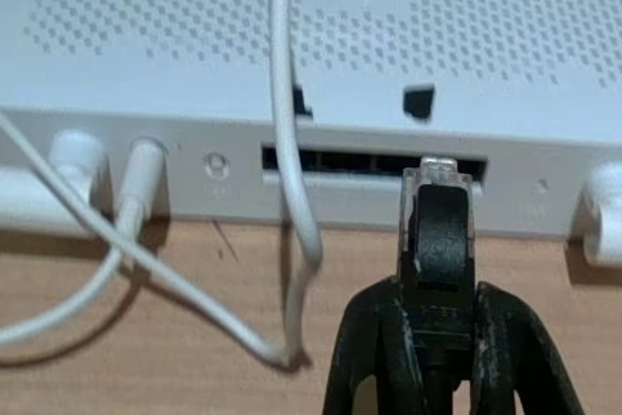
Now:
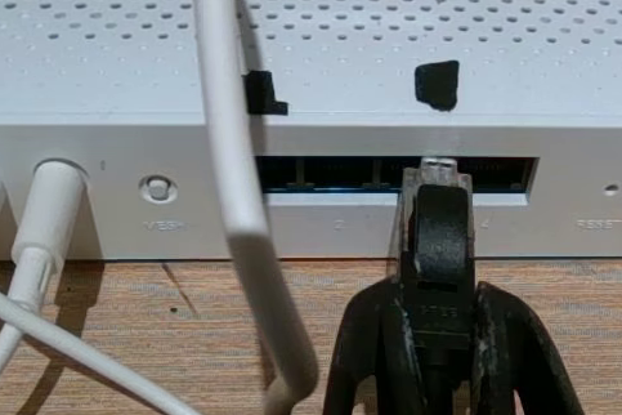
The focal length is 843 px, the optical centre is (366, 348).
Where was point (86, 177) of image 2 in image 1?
[166, 153]
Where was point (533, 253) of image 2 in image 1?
[487, 229]
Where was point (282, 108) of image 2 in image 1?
[308, 114]
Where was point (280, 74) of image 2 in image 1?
[308, 89]
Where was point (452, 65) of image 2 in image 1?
[431, 89]
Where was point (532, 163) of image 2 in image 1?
[484, 163]
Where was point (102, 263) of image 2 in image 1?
[169, 217]
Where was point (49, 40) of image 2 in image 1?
[146, 55]
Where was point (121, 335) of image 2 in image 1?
[182, 270]
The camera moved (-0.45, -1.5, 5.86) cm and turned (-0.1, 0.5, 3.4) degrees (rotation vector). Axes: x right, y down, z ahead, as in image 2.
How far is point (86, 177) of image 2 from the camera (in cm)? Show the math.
Match in image 1: (166, 153)
Lens distortion: small
With the camera's turn undone = (166, 153) rotated by (0.1, -0.5, -3.4) degrees = (147, 163)
Parallax in x = 147 − 86 = 61 px
Pixels from centre = 147 − 366 = -219 px
Depth = (focal length × move right − pixels from centre × move ahead) ÷ parallax = (843 × (-0.45) − (-219) × 5.86) ÷ 61 = (-379.35 − (-1283.34)) ÷ 61 = 903.99 ÷ 61 = 14.8 cm
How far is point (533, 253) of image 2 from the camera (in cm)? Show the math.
Match in image 1: (487, 229)
Lens distortion: small
With the camera's turn undone = (487, 229) rotated by (0.1, -0.5, -3.4) degrees = (472, 221)
Parallax in x = 472 − 533 = -61 px
Pixels from centre = 472 − 366 = 106 px
Depth = (focal length × move right − pixels from centre × move ahead) ÷ parallax = (843 × (-0.45) − 106 × 5.86) ÷ (-61) = (-379.35 − 621.16) ÷ (-61) = -1000.51 ÷ (-61) = 16.4 cm
